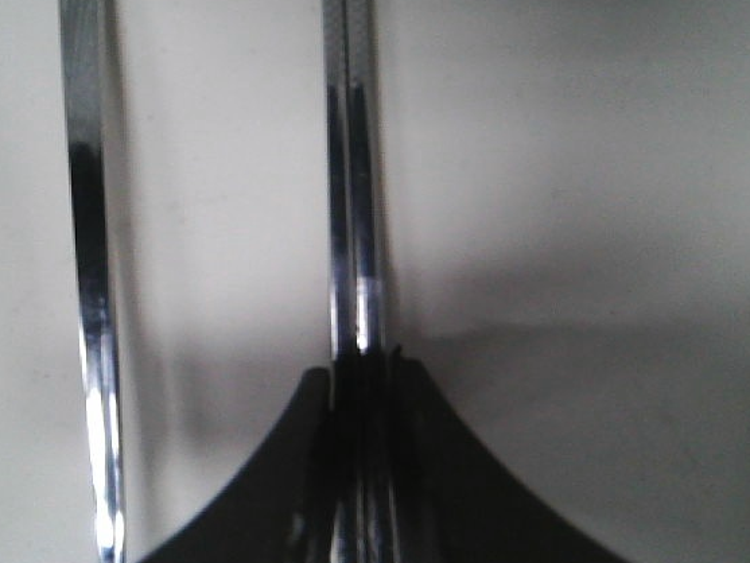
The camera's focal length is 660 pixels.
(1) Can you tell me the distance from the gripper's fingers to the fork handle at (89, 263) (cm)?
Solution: 6.4 cm.
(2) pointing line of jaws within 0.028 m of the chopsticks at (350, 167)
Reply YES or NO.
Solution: NO.
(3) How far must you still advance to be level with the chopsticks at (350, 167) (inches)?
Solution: 0.9 in.
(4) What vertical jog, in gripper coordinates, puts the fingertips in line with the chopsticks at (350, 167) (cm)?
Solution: Up 3.8 cm.
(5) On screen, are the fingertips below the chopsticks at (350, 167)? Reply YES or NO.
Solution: YES.
